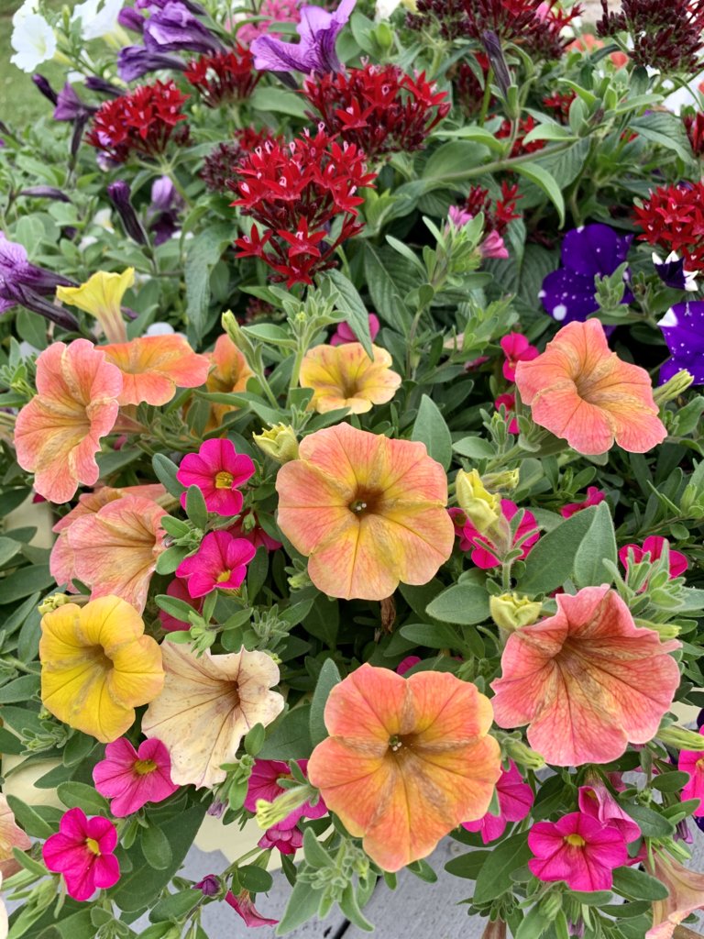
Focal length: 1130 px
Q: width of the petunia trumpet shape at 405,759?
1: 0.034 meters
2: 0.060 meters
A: 2
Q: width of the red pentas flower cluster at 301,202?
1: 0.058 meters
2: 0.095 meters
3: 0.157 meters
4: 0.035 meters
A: 1
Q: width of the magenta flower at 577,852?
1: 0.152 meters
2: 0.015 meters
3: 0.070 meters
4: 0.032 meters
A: 4
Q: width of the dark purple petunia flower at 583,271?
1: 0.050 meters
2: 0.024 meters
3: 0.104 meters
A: 1
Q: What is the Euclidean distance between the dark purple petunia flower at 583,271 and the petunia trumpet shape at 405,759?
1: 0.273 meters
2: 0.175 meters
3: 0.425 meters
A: 1
